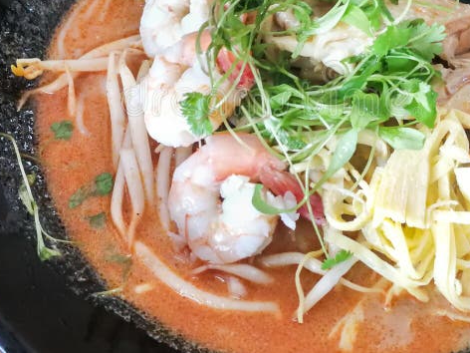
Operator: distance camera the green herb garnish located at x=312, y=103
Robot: 21.9 cm
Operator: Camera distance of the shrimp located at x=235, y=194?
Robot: 21.1 cm
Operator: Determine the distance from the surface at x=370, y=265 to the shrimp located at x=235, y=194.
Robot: 4.3 cm
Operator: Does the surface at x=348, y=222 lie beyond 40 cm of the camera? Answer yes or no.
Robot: no
